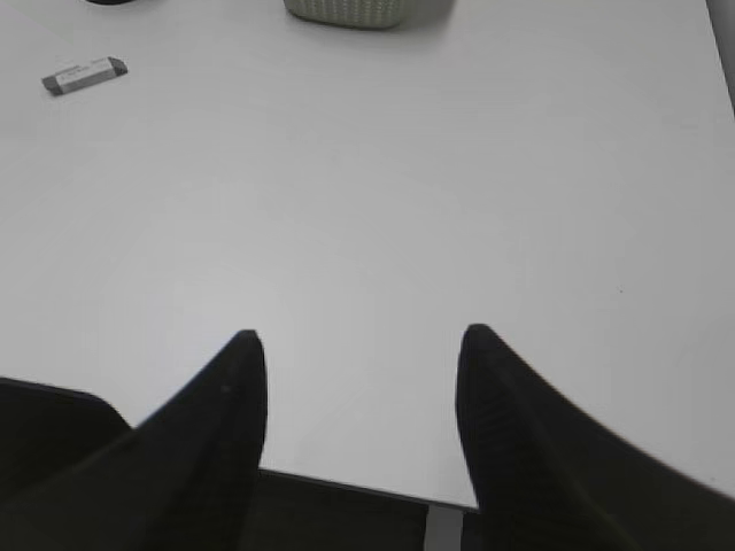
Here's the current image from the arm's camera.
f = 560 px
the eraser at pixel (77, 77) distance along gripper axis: 380 millimeters
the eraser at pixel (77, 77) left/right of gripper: Left
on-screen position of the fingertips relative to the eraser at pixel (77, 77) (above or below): Below
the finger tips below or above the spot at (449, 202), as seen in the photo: Below
